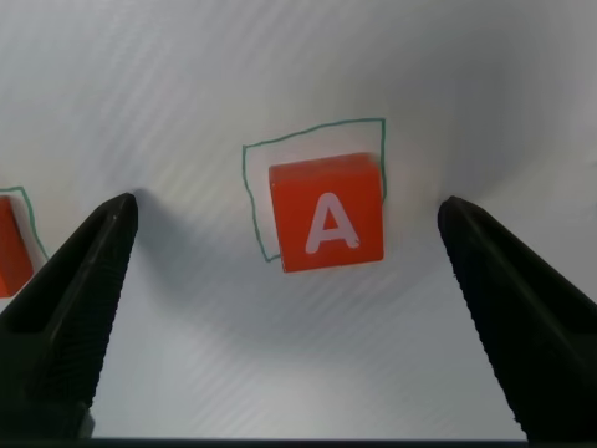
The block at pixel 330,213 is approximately 2.9 centimeters in width.
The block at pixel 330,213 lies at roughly 11.1 centimeters from the camera.
